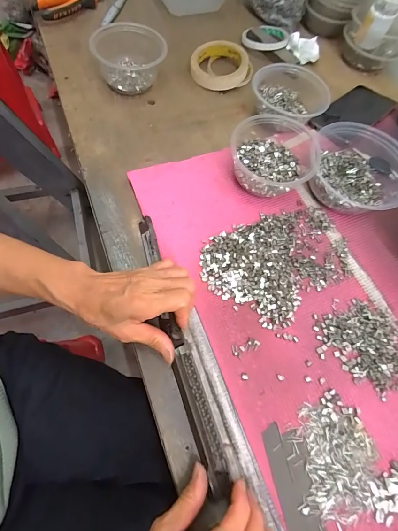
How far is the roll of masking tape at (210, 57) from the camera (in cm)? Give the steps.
Edges: (190, 66), (252, 66)
Physical size ≈ 11.0 cm
Size in the image = 252 - 190 = 62 px
Focal length ≈ 310 px
Depth = focal length × physical size / size in the image = 310 × 11.0 / 62 = 55.0 cm
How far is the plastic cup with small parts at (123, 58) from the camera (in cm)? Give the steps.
Edges: (89, 49), (167, 49)
Physical size ≈ 12.7 cm
Size in the image = 167 - 89 = 78 px
Depth = focal length × physical size / size in the image = 310 × 12.7 / 78 = 50.5 cm
